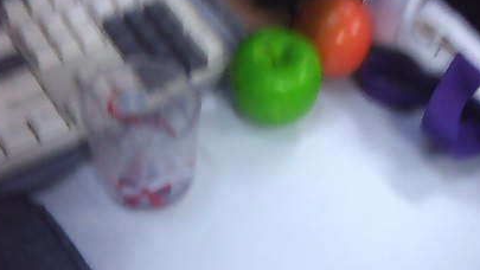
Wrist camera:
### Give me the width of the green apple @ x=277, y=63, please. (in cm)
I'd estimate 7.5 cm.

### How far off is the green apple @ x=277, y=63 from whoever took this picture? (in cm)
Roughly 44.1 cm from the viewpoint.

